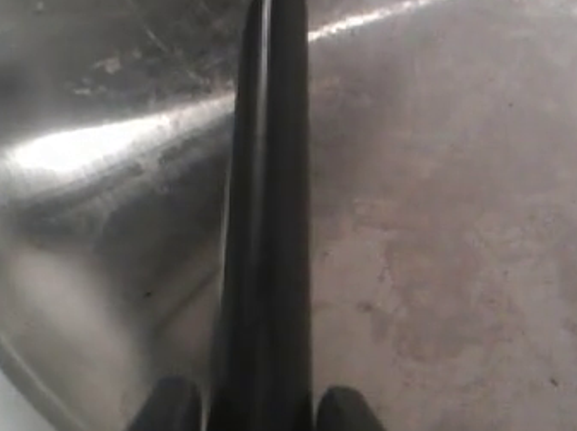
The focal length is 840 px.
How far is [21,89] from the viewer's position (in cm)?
17.6

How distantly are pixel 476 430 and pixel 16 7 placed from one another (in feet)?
0.424

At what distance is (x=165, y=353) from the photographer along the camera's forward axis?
0.529ft

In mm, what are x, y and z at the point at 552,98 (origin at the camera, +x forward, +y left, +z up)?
(186, -57, 25)

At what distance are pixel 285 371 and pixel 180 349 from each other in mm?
51

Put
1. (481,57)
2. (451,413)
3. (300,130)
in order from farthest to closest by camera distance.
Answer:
(481,57) → (451,413) → (300,130)

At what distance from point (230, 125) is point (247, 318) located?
0.067 metres

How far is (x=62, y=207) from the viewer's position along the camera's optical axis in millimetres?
169

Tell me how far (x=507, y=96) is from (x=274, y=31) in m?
0.062

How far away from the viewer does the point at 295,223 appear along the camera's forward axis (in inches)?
5.16

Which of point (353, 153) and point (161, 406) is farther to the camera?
point (353, 153)

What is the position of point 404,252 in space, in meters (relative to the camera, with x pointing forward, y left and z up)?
(0.174, -0.024, -0.008)

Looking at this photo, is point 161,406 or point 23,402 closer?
point 161,406

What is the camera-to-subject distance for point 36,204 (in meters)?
0.168

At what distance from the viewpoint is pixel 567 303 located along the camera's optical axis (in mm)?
172

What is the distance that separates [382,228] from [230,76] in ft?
0.151

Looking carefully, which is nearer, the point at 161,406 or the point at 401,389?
the point at 161,406

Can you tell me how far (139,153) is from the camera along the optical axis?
0.575ft

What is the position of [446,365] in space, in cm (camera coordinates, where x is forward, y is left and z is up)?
(16.7, -3.1, -3.0)

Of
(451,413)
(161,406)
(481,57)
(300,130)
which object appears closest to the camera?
(161,406)

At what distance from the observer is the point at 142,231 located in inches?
6.67

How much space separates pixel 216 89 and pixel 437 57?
49 millimetres

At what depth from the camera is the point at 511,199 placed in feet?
0.586
